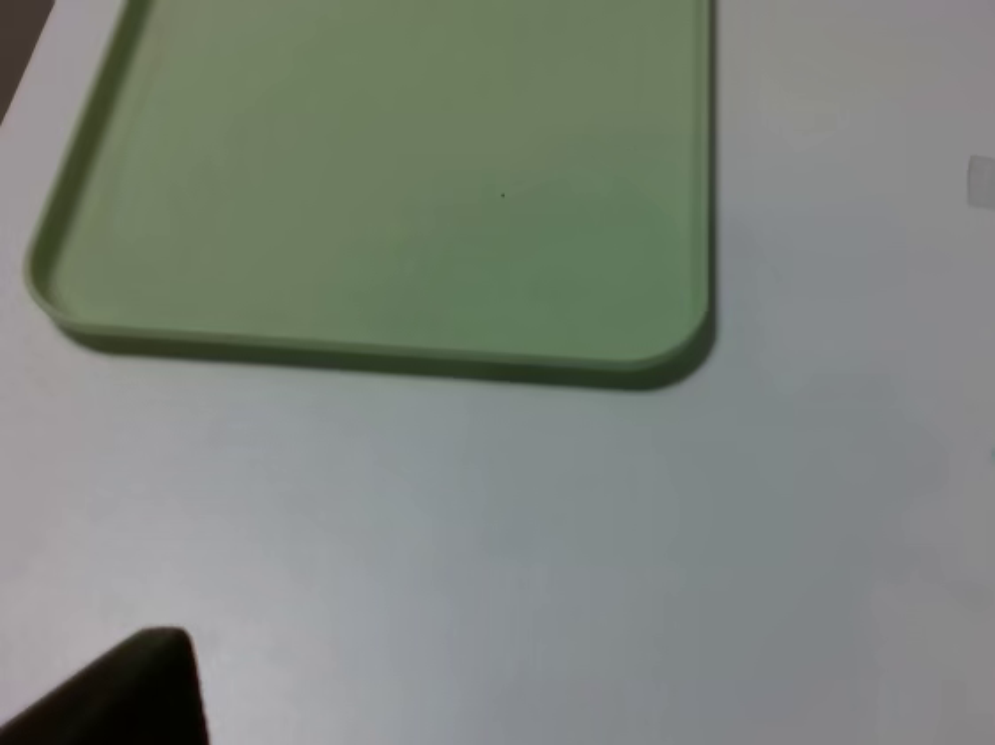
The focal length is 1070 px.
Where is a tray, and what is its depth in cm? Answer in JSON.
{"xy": [392, 177], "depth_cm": 45.7}
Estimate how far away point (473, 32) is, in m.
0.501
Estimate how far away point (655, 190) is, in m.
0.458
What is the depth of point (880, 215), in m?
0.460
